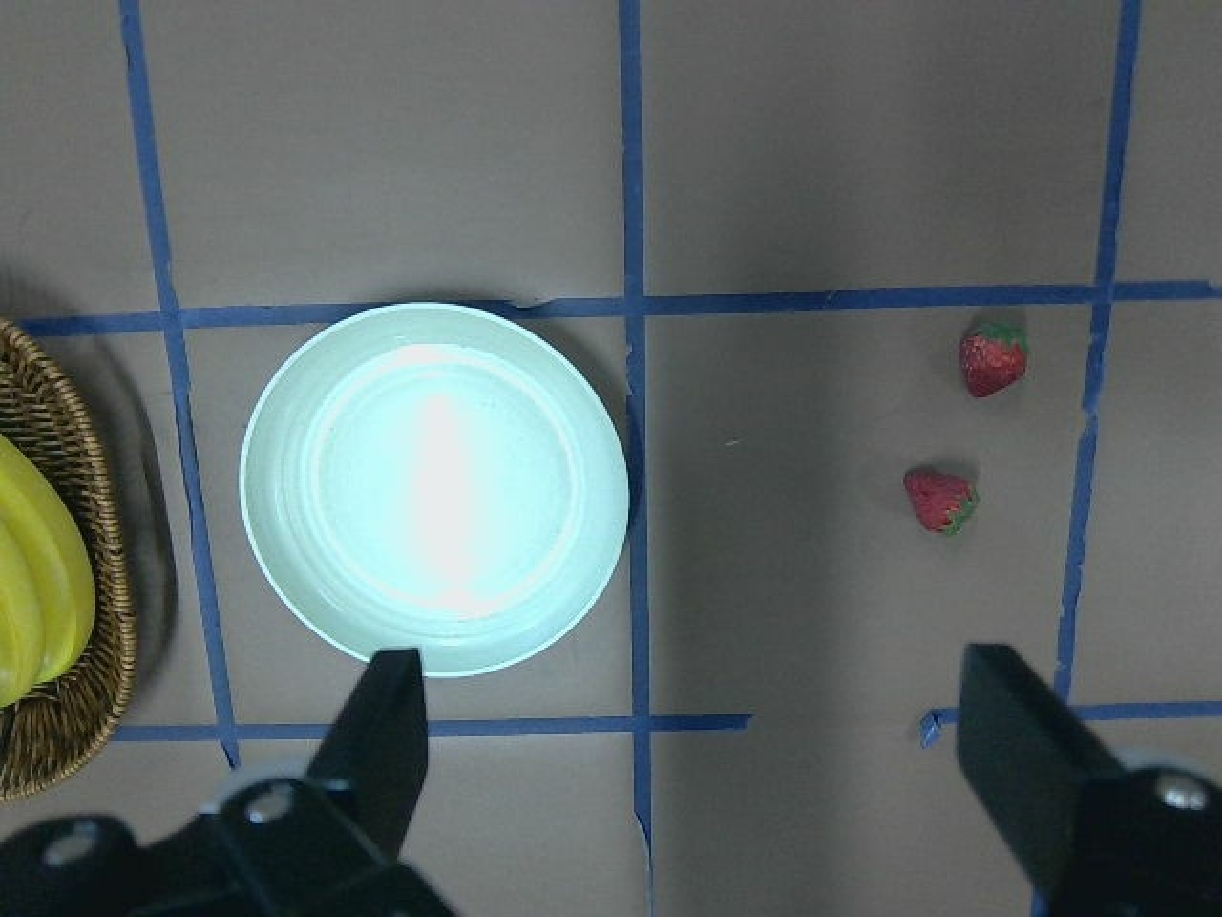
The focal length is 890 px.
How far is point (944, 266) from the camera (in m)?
0.45
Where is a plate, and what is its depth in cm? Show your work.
Position in the image: (434, 478)
Endpoints: (245, 443), (623, 532)
Span in pixels = sqrt((623 - 245)^2 + (532 - 443)^2) = 388 px
True span ≈ 19.5 cm
Distance from the camera = focal length * true span / span in pixels = 890 * 19.5 / 388 = 44.7 cm
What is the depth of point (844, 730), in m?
0.51
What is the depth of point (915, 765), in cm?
51.4
